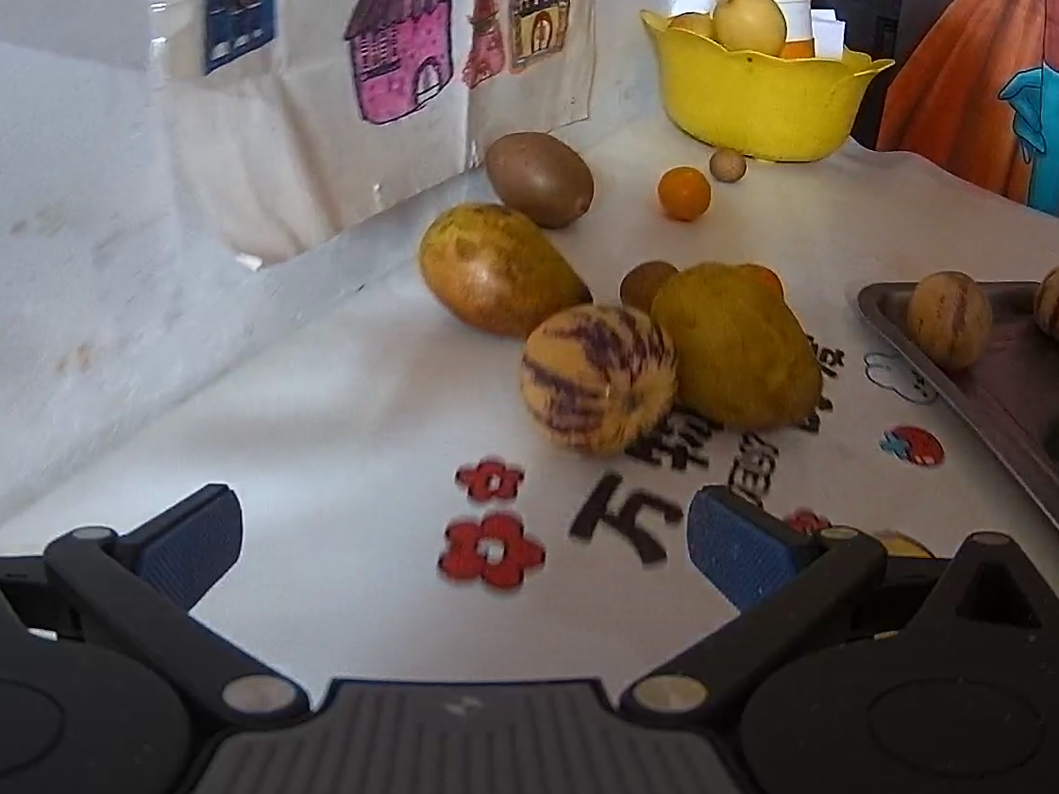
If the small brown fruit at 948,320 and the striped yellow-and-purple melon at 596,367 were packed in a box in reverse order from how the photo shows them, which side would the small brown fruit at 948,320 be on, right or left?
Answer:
left
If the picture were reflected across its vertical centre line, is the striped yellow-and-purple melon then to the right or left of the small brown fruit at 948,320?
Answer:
right
